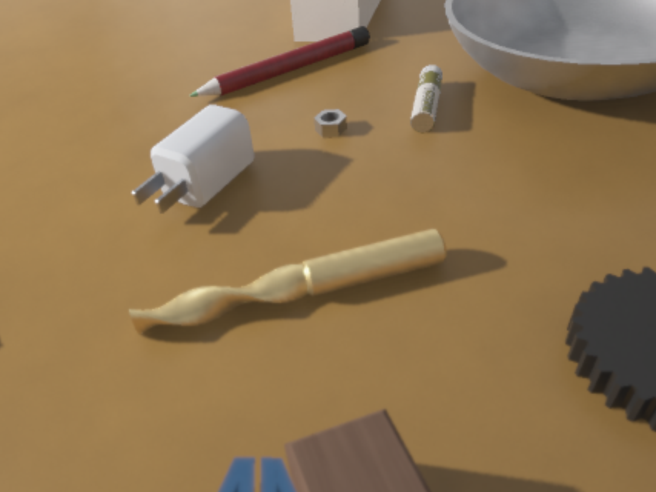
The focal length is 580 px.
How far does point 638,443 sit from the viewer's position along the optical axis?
15.3 cm

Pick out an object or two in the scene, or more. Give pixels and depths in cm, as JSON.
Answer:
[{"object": "nut", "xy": [331, 123], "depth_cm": 26.6}, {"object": "pen", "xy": [284, 62], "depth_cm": 31.5}, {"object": "plug", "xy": [198, 159], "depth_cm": 22.3}, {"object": "battery", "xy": [426, 99], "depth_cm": 26.8}]

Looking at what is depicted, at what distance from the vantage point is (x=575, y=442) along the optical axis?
0.503 feet

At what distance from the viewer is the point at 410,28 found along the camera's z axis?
35.2 cm

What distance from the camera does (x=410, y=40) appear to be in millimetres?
339

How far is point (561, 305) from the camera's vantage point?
0.19 m

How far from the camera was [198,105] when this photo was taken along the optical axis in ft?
1.00

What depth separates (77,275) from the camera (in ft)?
0.69

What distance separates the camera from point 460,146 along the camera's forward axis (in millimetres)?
257

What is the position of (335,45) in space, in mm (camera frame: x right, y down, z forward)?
(2, -108, 326)
